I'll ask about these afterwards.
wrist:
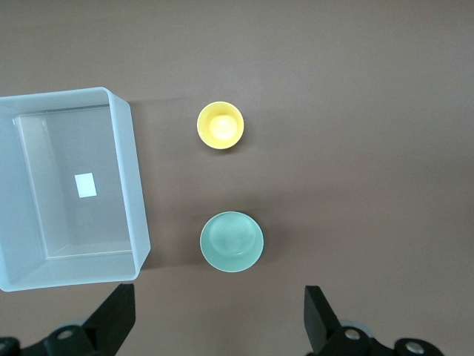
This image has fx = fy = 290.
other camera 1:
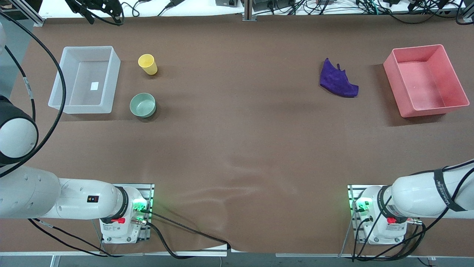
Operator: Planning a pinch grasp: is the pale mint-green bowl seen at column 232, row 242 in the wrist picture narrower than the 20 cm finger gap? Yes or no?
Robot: Yes
